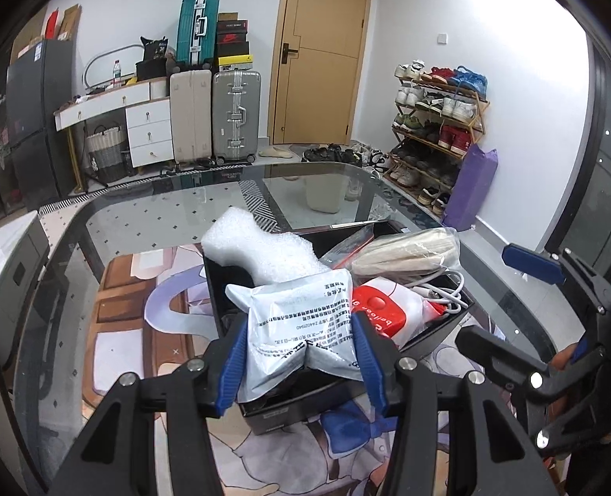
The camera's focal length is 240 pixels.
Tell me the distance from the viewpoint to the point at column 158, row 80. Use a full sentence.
The camera is separated from the point at column 158, row 80 by 1.126 m.
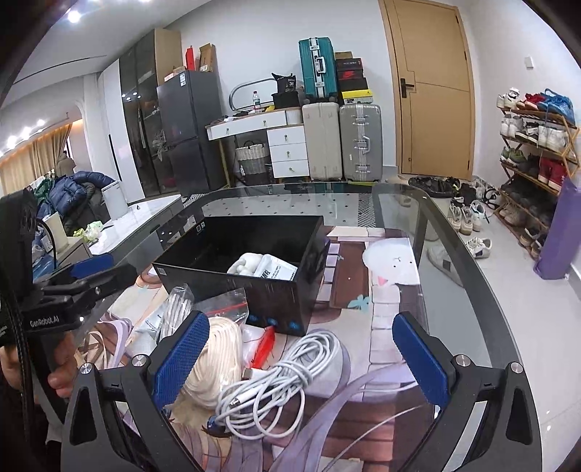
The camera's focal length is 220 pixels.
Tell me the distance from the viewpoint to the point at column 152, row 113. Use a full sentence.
The camera is separated from the point at column 152, row 113 by 1.841 m.
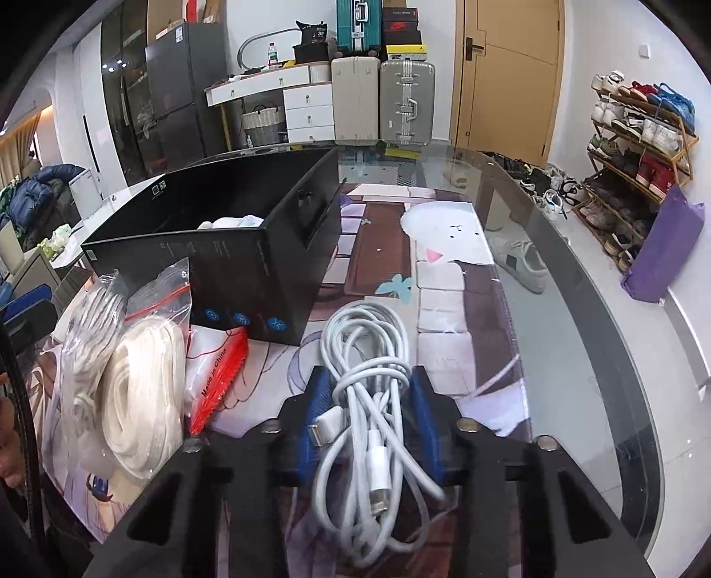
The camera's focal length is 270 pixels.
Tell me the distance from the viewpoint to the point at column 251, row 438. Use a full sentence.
The camera is separated from the point at column 251, row 438 by 0.069 m.
